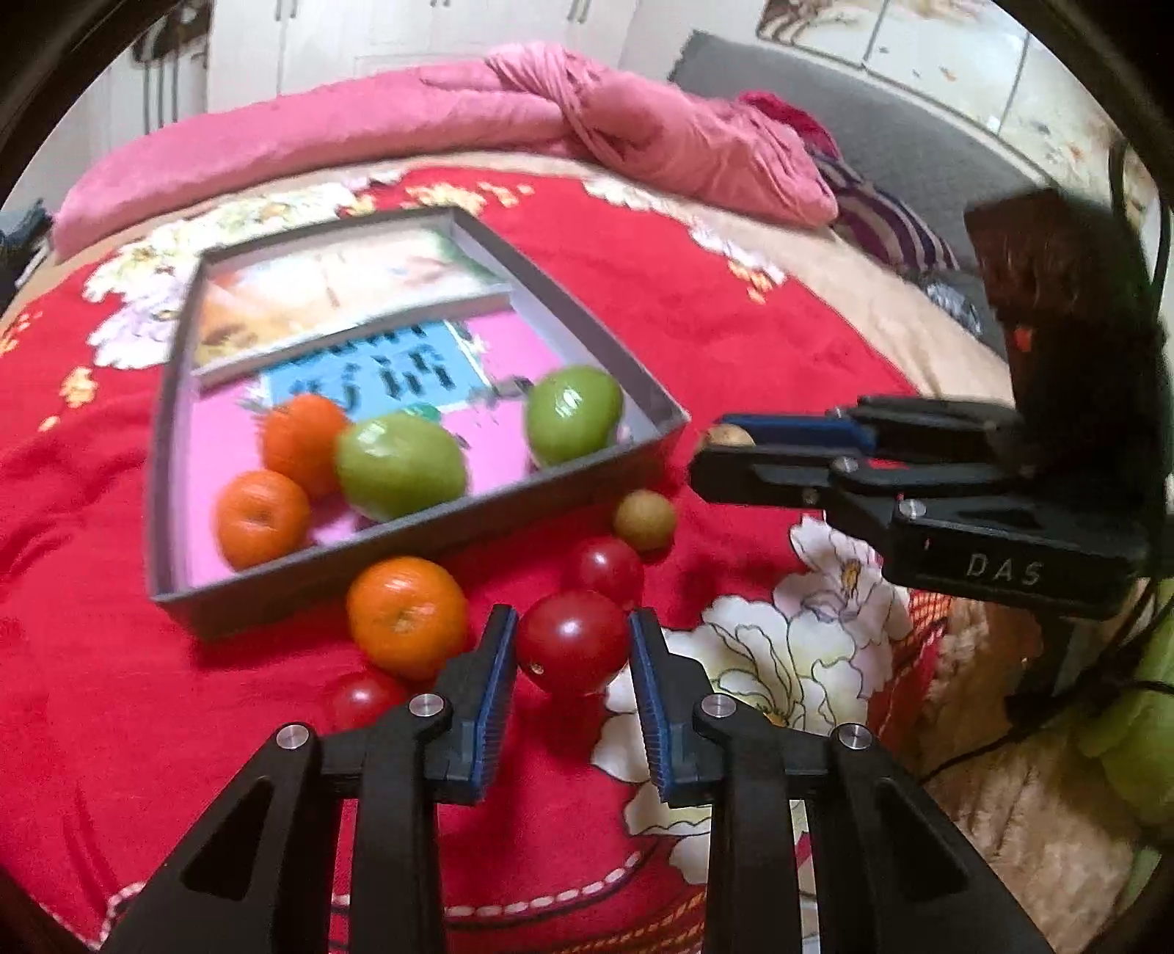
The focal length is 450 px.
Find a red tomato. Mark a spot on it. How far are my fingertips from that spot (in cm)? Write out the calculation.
Where the fingertips would meet: at (576, 620), depth ≈ 13.1 cm
Red tomato: at (572, 637), depth ≈ 10.8 cm
Forward = object depth − fingertip depth = 10.8 − 13.1 = -2.3 cm
Right of the fingertips ≈ -0.1 cm
Down from the fingertips ≈ -0.2 cm
Straight-line distance = √(forward² + right² + down²) = √((-2.3)² + (-0.1)² + (-0.2)²) = 2.3 cm
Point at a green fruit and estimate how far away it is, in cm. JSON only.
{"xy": [401, 465], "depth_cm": 13.9}
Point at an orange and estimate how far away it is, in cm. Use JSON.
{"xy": [405, 607], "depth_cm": 12.8}
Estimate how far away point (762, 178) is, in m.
0.589
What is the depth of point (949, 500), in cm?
8.2
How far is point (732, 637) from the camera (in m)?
0.174
